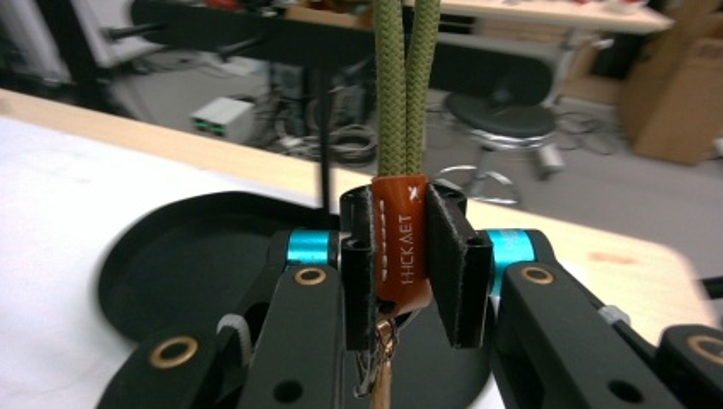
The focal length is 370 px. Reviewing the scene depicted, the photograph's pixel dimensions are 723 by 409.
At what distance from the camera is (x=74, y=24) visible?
1.095m

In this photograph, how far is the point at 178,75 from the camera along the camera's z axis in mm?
2260

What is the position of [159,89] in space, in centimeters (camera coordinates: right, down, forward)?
(-114.5, -65.2, 209.4)

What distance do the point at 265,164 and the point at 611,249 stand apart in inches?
15.55

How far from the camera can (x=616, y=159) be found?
74.19 inches

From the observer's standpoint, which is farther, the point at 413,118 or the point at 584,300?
the point at 413,118

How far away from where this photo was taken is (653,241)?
1439 mm

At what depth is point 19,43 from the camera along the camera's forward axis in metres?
1.700

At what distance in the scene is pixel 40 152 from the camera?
424mm

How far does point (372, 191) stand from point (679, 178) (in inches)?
90.00

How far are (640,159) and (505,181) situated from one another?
86.6cm

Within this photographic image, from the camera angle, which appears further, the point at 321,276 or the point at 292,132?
the point at 292,132

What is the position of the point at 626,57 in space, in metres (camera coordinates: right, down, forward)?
(1.617, -0.896, 2.238)

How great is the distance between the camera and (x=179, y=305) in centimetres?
28.2

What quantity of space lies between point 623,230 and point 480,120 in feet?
3.001

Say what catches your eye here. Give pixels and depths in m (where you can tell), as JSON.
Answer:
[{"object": "orange sleeve", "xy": [401, 247], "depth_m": 0.091}, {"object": "doubled olive-green cord", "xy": [406, 87]}]

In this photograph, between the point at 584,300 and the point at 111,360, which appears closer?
the point at 584,300

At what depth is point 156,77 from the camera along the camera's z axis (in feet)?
7.309
